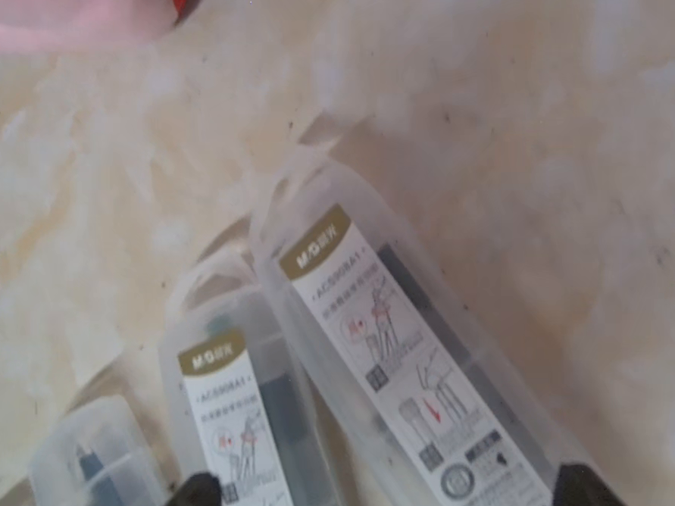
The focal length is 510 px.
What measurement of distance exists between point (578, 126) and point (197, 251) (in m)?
0.128

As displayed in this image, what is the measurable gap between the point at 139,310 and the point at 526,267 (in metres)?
0.136

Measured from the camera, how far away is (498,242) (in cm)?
14.1

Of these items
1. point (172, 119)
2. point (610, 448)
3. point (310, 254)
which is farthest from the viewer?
point (172, 119)

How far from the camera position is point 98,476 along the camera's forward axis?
191mm

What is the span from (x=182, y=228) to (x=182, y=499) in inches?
4.27

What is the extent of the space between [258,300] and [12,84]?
0.497ft

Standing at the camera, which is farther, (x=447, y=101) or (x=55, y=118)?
(x=55, y=118)

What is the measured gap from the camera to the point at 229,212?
178mm

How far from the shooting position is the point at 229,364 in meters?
0.169

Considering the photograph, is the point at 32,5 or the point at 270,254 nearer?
the point at 32,5

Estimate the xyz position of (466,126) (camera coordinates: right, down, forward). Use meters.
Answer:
(0.038, -0.035, 0.145)

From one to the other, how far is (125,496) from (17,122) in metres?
0.149

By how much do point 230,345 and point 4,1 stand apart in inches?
4.14

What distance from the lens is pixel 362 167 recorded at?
158mm

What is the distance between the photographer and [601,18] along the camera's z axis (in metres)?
0.131

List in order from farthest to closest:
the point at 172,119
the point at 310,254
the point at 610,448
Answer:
the point at 172,119 > the point at 310,254 > the point at 610,448

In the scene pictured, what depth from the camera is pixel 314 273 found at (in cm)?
15.6

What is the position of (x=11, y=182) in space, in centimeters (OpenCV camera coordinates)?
(-13.5, -2.8, 22.5)

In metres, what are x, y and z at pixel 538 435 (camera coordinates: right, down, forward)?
(0.054, 0.045, 0.134)

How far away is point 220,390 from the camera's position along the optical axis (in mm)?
170

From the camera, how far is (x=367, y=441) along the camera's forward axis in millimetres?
149
